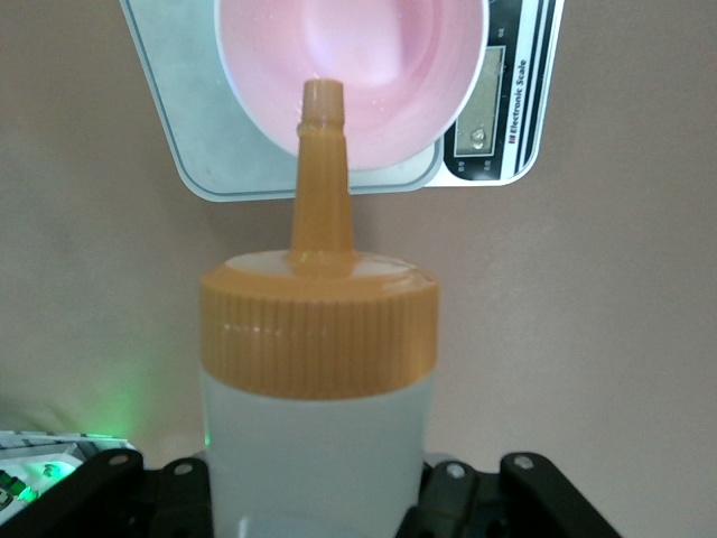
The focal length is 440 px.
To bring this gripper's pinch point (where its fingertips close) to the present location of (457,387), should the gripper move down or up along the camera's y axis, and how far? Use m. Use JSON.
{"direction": "down", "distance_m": 0.041}

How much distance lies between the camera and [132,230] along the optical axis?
30.9 centimetres

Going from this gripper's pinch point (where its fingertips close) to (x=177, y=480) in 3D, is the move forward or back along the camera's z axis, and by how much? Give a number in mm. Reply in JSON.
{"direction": "back", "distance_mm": 58}

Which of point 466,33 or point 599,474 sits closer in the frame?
point 466,33

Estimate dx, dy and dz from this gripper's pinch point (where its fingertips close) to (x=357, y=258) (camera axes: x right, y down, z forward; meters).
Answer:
(0.009, -0.068, 0.125)

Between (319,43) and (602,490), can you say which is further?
(602,490)

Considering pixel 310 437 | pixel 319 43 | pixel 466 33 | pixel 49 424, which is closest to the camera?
pixel 310 437

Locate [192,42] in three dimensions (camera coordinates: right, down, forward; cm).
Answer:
(-7.9, -10.7, 20.1)

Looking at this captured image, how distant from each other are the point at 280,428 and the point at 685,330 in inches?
13.71

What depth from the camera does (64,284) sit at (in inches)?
13.57

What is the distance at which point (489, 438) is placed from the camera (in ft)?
1.35

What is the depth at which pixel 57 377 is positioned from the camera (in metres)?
0.41

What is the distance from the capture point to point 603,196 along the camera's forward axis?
0.870ft

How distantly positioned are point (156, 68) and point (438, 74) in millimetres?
136

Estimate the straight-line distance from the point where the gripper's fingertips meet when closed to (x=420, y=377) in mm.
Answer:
217

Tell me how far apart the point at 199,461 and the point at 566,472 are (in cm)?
42.9

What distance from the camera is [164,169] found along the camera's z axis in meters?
0.28

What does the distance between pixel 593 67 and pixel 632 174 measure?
70mm

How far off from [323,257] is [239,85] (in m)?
0.06

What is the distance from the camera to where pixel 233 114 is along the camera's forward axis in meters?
0.22

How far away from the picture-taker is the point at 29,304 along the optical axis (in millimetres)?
361

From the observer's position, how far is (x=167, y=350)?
14.93 inches

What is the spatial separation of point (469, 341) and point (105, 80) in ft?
0.99

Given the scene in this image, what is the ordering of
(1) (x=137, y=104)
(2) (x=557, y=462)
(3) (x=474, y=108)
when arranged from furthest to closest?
(2) (x=557, y=462)
(1) (x=137, y=104)
(3) (x=474, y=108)

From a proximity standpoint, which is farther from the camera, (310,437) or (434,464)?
(434,464)

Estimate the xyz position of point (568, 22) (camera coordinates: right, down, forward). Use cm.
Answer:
(10.4, -12.4, 21.5)

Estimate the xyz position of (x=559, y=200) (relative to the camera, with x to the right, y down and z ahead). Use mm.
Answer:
(124, -44, 269)
